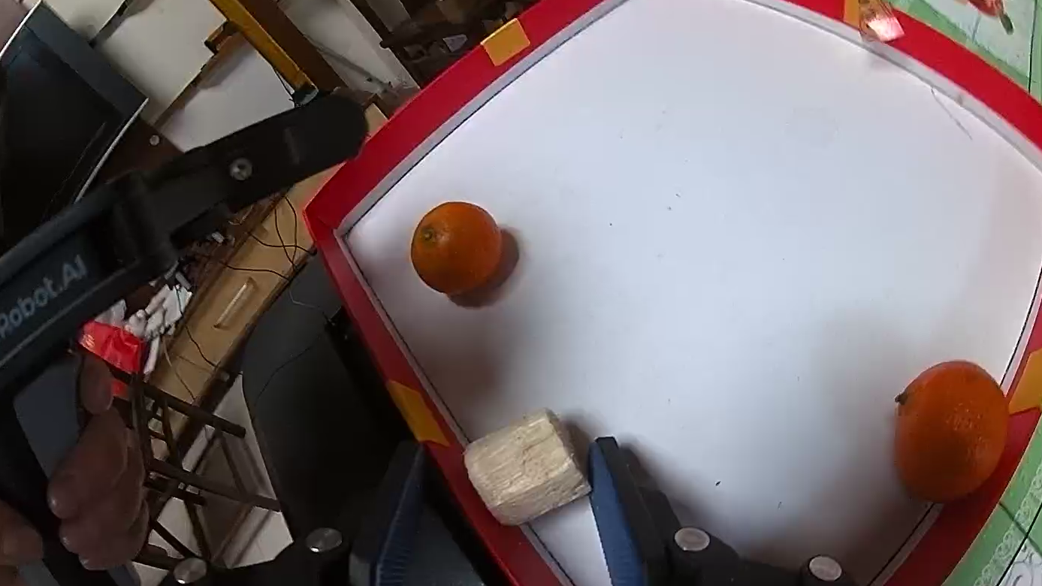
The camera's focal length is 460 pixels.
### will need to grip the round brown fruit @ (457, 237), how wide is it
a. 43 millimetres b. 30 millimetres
b

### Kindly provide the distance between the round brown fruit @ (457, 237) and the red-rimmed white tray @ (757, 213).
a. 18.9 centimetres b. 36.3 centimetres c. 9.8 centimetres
c

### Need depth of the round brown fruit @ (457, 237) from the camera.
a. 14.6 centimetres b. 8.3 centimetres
a

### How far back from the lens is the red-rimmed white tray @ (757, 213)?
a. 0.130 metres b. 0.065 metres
a

